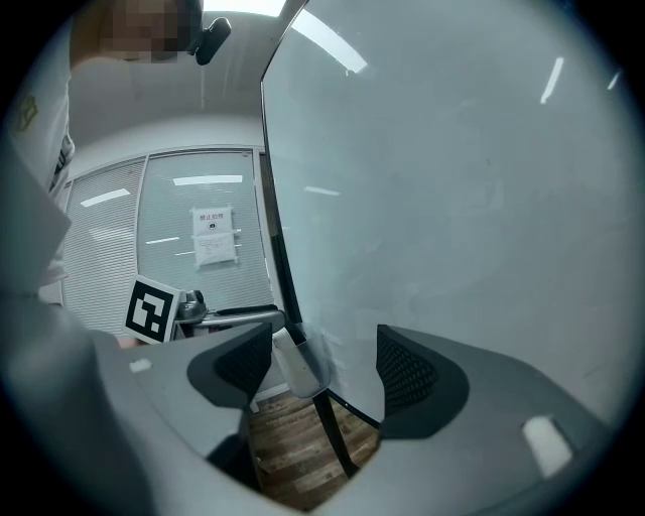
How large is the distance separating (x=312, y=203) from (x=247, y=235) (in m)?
1.200

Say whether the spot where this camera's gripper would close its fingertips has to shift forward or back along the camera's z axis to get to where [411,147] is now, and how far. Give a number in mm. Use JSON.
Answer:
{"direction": "back", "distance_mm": 22}

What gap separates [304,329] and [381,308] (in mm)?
173

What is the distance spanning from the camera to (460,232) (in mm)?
73

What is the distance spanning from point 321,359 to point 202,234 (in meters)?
1.295

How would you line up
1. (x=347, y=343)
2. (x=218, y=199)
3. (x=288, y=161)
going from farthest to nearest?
1. (x=218, y=199)
2. (x=288, y=161)
3. (x=347, y=343)

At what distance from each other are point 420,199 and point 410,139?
44mm

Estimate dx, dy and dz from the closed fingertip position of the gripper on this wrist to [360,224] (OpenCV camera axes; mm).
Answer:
(41, -82, 28)

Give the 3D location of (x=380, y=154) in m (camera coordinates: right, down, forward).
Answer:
(0.046, -0.081, 0.104)

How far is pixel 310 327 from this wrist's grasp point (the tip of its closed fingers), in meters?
0.155

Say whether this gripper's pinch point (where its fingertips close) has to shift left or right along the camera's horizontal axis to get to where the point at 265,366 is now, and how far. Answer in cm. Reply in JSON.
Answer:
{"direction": "left", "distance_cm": 2.8}

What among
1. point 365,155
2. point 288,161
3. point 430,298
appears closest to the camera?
point 430,298

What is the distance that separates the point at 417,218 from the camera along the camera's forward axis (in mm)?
93

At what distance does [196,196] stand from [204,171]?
258mm

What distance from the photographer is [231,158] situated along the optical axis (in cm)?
119.7

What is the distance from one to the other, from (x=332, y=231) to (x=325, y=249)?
2.6 centimetres

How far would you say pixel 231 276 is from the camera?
1.097 m

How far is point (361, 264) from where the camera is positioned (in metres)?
0.141

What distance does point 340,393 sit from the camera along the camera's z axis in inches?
8.20

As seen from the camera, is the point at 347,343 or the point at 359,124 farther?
the point at 347,343

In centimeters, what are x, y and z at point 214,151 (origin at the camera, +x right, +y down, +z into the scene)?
(-105.2, -101.1, 111.4)

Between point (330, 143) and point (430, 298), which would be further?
point (330, 143)

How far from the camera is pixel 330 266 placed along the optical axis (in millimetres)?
180

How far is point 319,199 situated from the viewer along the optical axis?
0.571 feet

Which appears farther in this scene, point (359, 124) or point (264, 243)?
point (264, 243)

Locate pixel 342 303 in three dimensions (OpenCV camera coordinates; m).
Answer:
(0.022, 0.055, 0.171)

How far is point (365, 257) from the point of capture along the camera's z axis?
0.136m
